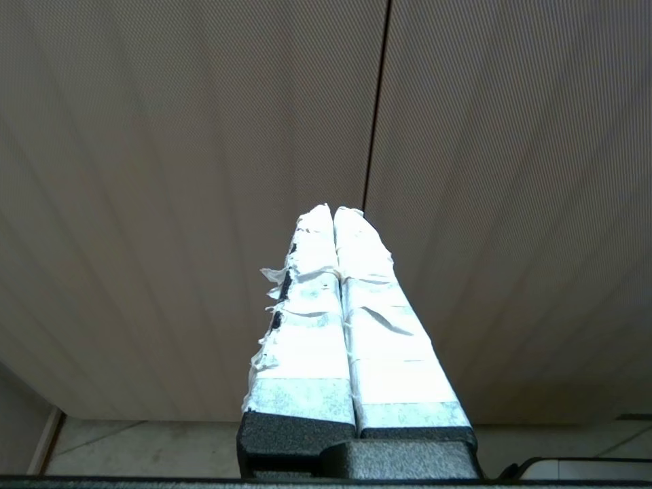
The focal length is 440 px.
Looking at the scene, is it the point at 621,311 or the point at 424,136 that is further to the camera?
the point at 621,311

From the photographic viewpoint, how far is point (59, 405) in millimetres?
637

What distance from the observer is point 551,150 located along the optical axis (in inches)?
11.83

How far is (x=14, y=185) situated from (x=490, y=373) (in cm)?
54.9

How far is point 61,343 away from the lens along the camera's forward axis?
1.614 feet

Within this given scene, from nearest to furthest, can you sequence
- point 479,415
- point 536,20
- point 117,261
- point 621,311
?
point 536,20 → point 117,261 → point 621,311 → point 479,415

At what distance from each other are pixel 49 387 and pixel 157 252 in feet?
1.246

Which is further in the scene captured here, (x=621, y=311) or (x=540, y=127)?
(x=621, y=311)

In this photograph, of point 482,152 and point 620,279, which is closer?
point 482,152

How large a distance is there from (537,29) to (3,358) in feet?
2.088

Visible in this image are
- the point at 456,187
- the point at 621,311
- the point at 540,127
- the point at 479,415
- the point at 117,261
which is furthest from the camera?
the point at 479,415

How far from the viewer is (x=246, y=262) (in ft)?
1.251

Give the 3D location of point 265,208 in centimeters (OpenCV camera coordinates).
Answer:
(-4.6, -2.7, 33.3)

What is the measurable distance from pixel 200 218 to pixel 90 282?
0.149 meters

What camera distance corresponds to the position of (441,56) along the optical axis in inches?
9.75

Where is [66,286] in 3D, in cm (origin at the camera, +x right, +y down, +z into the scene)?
(-24.8, 4.0, 40.3)

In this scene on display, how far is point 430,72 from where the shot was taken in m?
0.254

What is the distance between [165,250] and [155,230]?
0.024m

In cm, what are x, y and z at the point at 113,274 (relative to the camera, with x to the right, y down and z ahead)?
(-19.6, 2.8, 39.1)

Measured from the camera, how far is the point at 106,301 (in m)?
0.424

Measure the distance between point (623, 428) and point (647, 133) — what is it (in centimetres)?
67.1

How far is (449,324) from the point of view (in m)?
0.473

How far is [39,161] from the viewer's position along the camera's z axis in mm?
294
